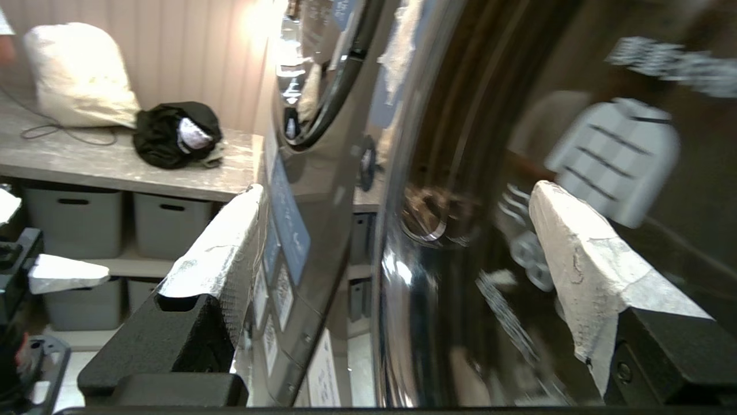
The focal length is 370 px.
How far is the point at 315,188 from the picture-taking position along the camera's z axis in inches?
20.20

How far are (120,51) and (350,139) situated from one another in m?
1.30

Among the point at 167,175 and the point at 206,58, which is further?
the point at 206,58

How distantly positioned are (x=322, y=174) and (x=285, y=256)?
0.20 m

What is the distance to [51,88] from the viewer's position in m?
1.12

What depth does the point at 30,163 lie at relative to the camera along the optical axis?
3.327ft

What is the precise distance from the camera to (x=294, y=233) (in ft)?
1.91

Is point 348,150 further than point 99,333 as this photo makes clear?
No

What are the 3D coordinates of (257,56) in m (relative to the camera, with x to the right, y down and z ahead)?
(-0.435, -0.580, 1.444)

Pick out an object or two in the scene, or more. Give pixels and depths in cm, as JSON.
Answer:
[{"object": "counter", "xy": [116, 168], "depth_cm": 111.3}, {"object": "white bag", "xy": [78, 75], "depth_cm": 114.3}]

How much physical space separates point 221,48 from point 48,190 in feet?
2.41

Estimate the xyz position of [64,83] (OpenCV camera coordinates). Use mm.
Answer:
(-925, -370, 1125)

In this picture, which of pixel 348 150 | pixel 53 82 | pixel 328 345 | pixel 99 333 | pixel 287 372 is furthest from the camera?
pixel 99 333

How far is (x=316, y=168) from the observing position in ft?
1.69

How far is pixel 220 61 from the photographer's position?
4.657 ft

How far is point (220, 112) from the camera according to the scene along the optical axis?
4.999ft

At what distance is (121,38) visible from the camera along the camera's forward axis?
1.29 metres

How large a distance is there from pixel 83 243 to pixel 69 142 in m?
0.34
